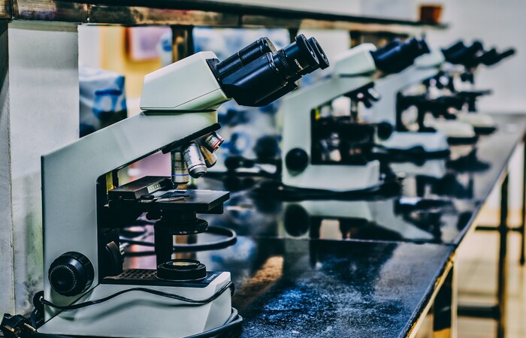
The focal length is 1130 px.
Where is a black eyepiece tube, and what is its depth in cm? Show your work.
Pixel: (267, 70)
Endpoints: (220, 84), (324, 52)
Size in the image = sqrt((324 - 220)^2 + (84 - 52)^2) = 109 px
Physical size ≈ 13.5 cm
Distance = focal length * physical size / size in the image = 1130 * 13.5 / 109 = 140.0 cm
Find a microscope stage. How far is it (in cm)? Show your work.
Pixel: (164, 196)
Endpoints: (108, 193), (227, 199)
Size in the image = sqrt((227 - 108)^2 + (199 - 193)^2) = 119 px
Physical size ≈ 15.2 cm
Distance = focal length * physical size / size in the image = 1130 * 15.2 / 119 = 144.3 cm
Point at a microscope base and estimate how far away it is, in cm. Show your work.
Pixel: (336, 177)
Endpoints: (282, 179), (379, 175)
Size in the image = sqrt((379 - 282)^2 + (179 - 175)^2) = 97 px
Physical size ≈ 21.1 cm
Distance = focal length * physical size / size in the image = 1130 * 21.1 / 97 = 245.8 cm
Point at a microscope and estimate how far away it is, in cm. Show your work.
Pixel: (340, 136)
Endpoints: (301, 187), (396, 40)
Size in the image = sqrt((396 - 301)^2 + (187 - 40)^2) = 175 px
Physical size ≈ 37.7 cm
Distance = focal length * physical size / size in the image = 1130 * 37.7 / 175 = 243.4 cm
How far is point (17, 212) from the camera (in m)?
1.55
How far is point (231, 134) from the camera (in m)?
2.71
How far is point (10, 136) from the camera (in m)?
1.53
